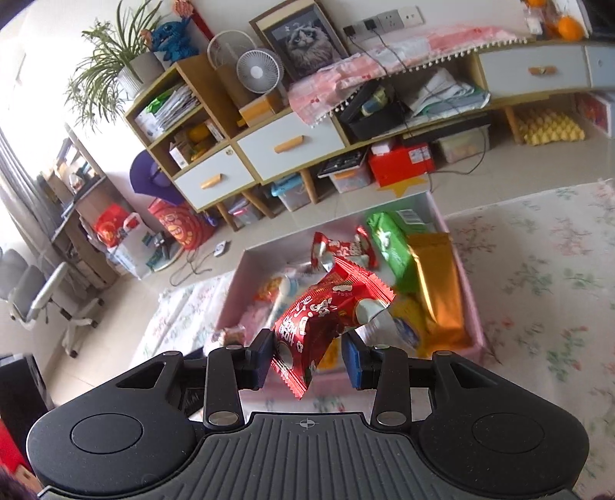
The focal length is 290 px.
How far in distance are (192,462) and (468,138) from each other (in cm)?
109.3

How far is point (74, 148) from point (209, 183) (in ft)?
4.318

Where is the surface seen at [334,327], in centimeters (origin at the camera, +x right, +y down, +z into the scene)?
(1.2, 2.8, 12.5)

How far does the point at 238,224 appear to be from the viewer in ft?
4.533

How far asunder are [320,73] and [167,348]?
96.5 centimetres

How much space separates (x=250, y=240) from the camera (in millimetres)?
1261

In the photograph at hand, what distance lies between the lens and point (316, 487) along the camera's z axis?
0.038m

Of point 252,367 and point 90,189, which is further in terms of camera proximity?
point 90,189

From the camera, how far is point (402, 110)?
2.714ft

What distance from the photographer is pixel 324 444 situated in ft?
0.162

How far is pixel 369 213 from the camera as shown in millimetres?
321

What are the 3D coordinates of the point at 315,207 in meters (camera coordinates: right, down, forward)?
(0.029, -0.238, 1.175)

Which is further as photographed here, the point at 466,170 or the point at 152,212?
the point at 152,212

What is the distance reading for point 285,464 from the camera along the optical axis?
44mm

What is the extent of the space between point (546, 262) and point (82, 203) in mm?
2173

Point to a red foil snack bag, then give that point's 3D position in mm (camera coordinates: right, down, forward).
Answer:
(327,312), at (8, 20, 122)

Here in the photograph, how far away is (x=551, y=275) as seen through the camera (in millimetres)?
195

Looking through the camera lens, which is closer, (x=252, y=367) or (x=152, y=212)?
(x=252, y=367)
